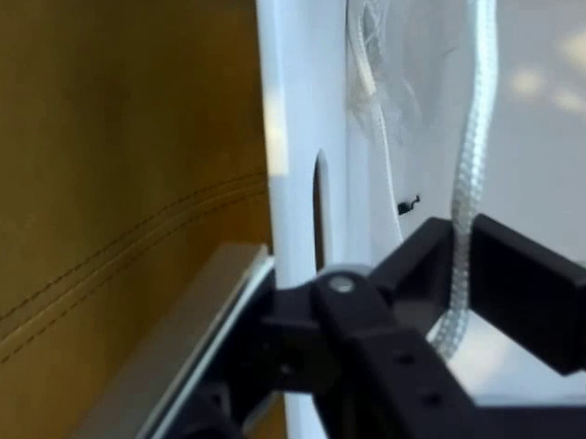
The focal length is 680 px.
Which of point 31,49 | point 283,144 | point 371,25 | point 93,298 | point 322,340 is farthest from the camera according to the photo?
point 371,25

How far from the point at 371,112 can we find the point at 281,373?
0.208 meters

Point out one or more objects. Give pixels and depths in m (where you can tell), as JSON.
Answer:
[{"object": "white bin", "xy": [293, 32], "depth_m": 0.169}, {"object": "white cord", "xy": [480, 70]}]

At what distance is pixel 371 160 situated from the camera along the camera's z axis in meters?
0.327

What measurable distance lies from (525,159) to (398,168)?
61 mm

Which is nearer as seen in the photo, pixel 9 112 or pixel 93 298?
pixel 9 112

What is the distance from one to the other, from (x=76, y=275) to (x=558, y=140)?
220 mm

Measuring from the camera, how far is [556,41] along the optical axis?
0.298 metres

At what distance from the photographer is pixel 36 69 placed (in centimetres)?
19.5

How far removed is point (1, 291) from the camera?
192 millimetres

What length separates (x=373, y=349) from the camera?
10.0cm

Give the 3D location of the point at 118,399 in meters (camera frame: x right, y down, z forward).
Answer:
(-0.024, 0.025, 0.098)

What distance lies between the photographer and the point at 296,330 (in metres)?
0.123

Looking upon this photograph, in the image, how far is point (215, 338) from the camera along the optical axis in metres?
0.112

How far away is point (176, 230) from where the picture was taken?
0.281 meters

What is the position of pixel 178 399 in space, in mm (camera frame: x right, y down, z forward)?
(-16, 25, 99)

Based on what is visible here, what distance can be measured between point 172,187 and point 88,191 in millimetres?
53

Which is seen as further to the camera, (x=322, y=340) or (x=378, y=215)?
(x=378, y=215)
